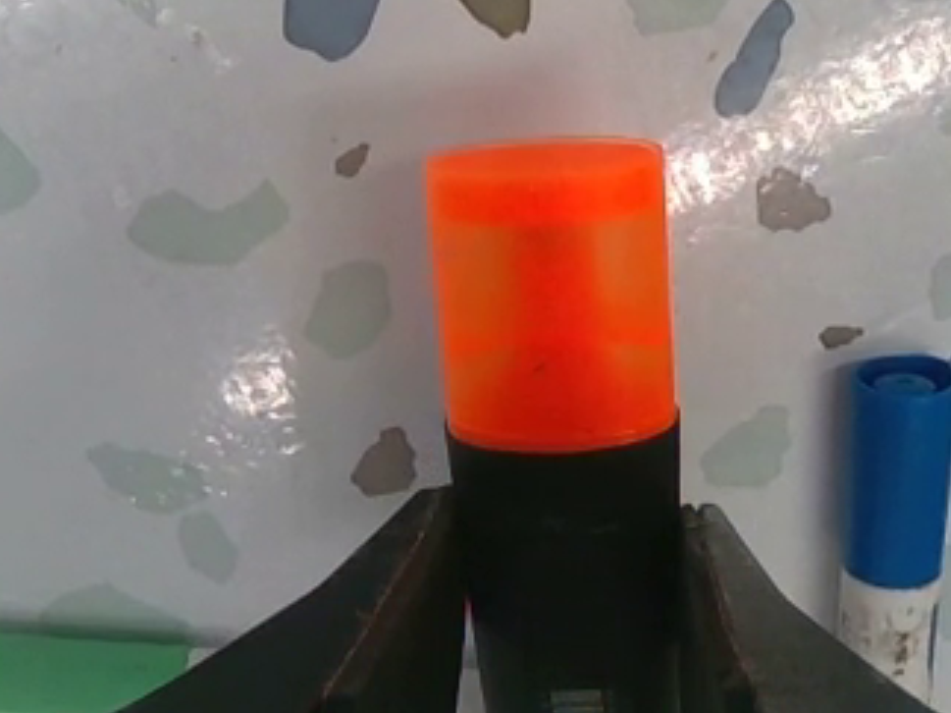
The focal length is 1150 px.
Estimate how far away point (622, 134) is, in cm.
15.0
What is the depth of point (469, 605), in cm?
14.4
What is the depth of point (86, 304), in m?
0.15
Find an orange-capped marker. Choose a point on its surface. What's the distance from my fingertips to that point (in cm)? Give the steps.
Where the fingertips would meet: at (570, 520), depth: about 14.8 cm
Orange-capped marker: at (546, 225), depth: about 11.9 cm
Ahead = object depth - fingertip depth = 11.9 - 14.8 = -2.9 cm
Right of the fingertips: about -0.1 cm
Down from the fingertips: about -3.5 cm
Total distance = sqrt(ahead^2 + right^2 + down^2) = sqrt((-2.9)^2 + (-0.1)^2 + (-3.5)^2) = 4.5 cm
